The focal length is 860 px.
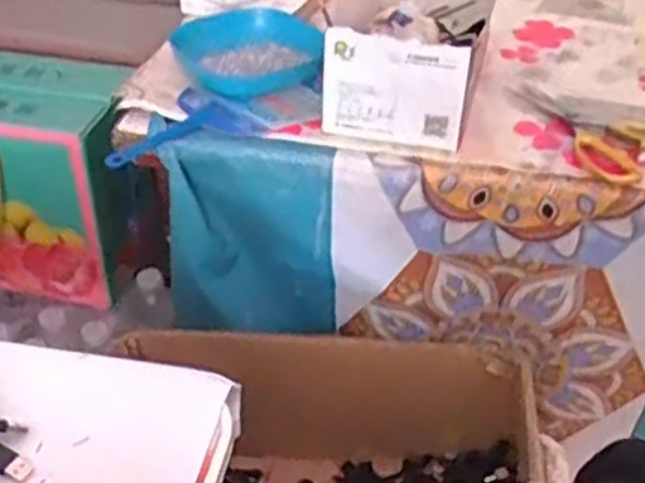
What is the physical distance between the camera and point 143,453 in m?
0.511

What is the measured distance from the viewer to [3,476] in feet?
1.609

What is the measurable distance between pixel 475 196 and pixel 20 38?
0.619 m

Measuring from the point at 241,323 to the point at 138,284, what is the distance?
0.232 m

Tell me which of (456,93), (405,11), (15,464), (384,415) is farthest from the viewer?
(384,415)

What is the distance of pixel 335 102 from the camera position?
29.55 inches

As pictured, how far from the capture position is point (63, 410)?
0.531 meters

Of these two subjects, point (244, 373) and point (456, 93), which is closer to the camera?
point (456, 93)

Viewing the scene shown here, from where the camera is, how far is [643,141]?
74.3 centimetres

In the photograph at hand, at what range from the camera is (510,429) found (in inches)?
33.88

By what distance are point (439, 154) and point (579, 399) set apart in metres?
0.301

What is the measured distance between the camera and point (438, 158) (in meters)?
0.752

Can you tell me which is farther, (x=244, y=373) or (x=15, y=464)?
(x=244, y=373)

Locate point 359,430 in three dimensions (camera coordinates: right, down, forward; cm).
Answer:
(3.9, 20.2, 90.1)

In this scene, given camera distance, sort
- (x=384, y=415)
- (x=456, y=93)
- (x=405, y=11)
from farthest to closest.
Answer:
1. (x=384, y=415)
2. (x=405, y=11)
3. (x=456, y=93)

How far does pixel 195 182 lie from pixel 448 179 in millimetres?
232

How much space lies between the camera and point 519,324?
2.675ft

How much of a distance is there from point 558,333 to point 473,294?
0.301ft

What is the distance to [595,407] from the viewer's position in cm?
86.2

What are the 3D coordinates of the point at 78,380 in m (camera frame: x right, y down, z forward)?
(-0.159, 0.091, 0.554)

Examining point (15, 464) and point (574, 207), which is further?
point (574, 207)

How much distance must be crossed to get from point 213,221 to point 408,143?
20.2cm

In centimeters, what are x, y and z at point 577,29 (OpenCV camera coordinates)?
(26.8, -22.1, 93.3)
